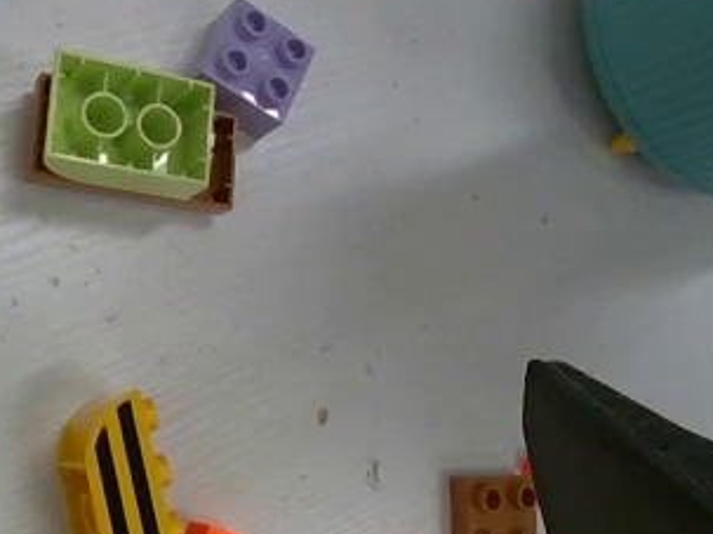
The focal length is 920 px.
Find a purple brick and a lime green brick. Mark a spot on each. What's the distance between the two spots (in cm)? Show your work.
Purple brick: pixel (255, 57), depth ≈ 29.6 cm
Lime green brick: pixel (128, 128), depth ≈ 26.4 cm
Difference across the image ≈ 4.5 cm
Depth difference = 29.6 - 26.4 = 3.2 cm
Straight-line distance = √(difference across the image² + depth difference²) = √(4.5² + 3.2²) = 5.5 cm
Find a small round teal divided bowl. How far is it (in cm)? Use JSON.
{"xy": [700, 74], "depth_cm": 32.8}
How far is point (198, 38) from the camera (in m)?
0.309
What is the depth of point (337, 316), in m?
0.317
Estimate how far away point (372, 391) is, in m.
0.318
